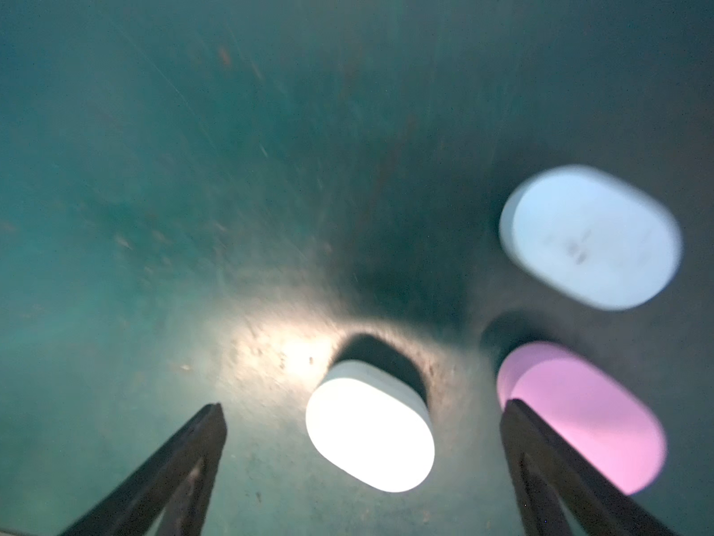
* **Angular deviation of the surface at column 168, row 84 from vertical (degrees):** 90°
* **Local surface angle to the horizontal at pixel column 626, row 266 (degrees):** 3°
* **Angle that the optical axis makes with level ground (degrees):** 79°
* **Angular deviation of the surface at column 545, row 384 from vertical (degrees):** 85°
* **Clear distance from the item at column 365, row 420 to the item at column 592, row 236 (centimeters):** 7 centimetres
